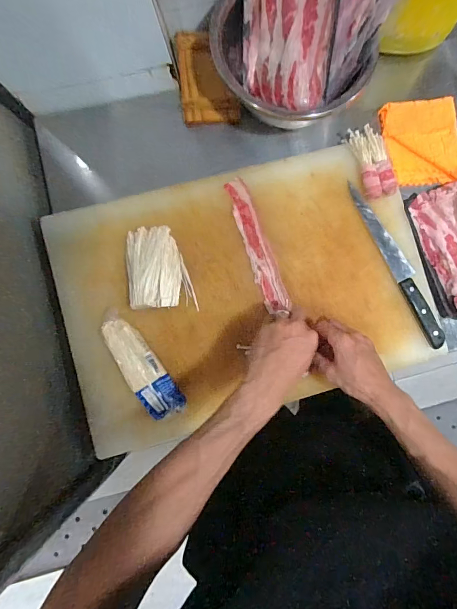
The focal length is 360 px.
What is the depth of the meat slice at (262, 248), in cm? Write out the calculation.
Opposite edges: (230, 180), (282, 317)
True size across the line of sight ≈ 24.1 cm
Apparent size = sqrt((282 - 230)^2 + (317 - 180)^2) = 147 px
Distance from the camera = focal length * true size / apparent size = 360 * 24.1 / 147 = 59.0 cm
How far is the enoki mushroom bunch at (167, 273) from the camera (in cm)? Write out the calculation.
Opposite edges: (161, 226), (161, 308)
True size across the line of sight ≈ 13.0 cm
Apparent size = 308 - 226 = 82 px
Distance from the camera = focal length * true size / apparent size = 360 * 13.0 / 82 = 57.1 cm
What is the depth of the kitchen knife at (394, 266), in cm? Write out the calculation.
Opposite edges: (351, 183), (441, 347)
True size across the line of sight ≈ 31.5 cm
Apparent size = sqrt((441 - 351)^2 + (347 - 183)^2) = 187 px
Distance from the camera = focal length * true size / apparent size = 360 * 31.5 / 187 = 60.6 cm
